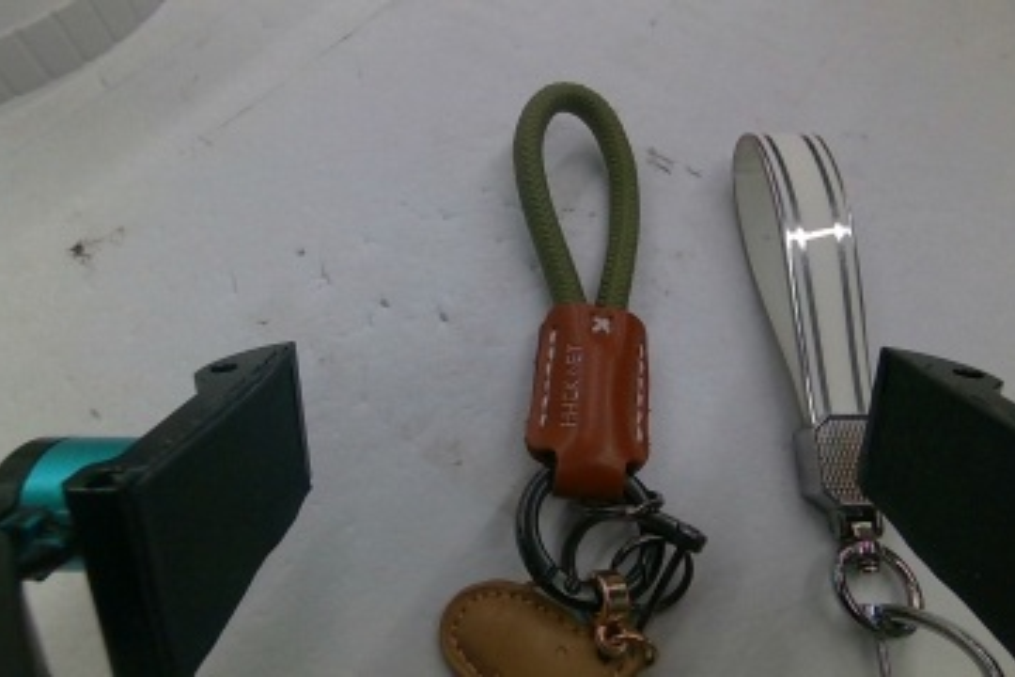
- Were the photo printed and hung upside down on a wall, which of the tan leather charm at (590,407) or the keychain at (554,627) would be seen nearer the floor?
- The tan leather charm
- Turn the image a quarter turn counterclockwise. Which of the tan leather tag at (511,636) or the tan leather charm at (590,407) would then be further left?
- The tan leather charm
